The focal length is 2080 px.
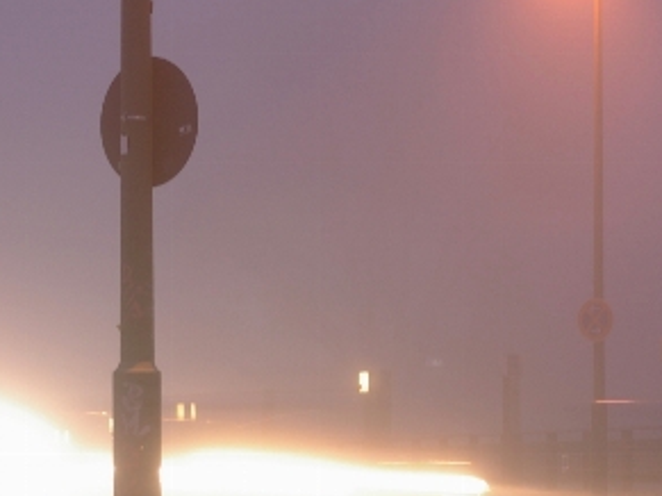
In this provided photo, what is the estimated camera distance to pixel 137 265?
1198 cm

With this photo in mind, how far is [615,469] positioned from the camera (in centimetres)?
5040

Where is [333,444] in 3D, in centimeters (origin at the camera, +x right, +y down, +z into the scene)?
(6, 530, 5602)

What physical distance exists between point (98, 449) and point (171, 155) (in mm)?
51177

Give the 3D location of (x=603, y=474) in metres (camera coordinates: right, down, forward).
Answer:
(4.69, 3.89, 35.81)

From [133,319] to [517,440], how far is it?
35.1m

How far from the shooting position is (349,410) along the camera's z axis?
3064 inches

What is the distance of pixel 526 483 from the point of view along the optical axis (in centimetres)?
4620

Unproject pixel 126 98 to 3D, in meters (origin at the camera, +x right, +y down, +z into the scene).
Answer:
(-1.19, -0.87, 12.17)

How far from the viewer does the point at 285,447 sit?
55331mm

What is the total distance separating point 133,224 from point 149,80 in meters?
0.85

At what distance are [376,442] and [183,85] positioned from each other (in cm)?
3662

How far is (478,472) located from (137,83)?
109 feet

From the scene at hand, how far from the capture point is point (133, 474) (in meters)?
11.9

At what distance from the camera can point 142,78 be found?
12.1 m

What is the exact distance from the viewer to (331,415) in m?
77.0

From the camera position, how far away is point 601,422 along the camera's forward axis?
3659 centimetres

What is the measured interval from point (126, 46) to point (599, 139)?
89.3ft
